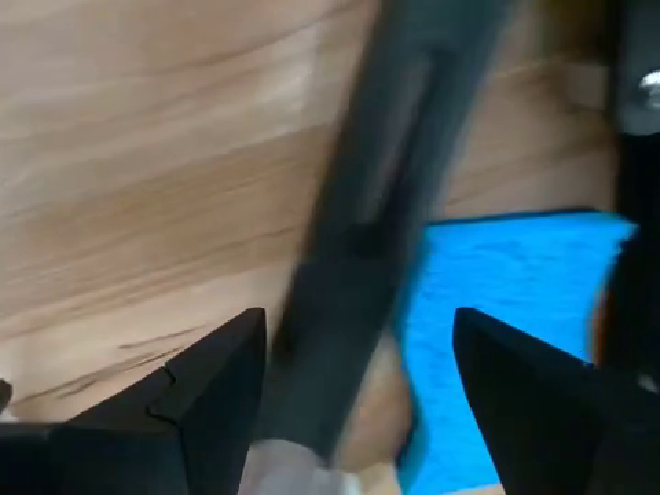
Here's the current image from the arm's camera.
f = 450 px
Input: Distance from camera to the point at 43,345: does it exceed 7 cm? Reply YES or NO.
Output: YES
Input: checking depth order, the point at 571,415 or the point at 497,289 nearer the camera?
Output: the point at 571,415
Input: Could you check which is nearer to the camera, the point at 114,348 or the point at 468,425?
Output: the point at 114,348
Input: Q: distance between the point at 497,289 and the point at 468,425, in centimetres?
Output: roughly 5.7 cm
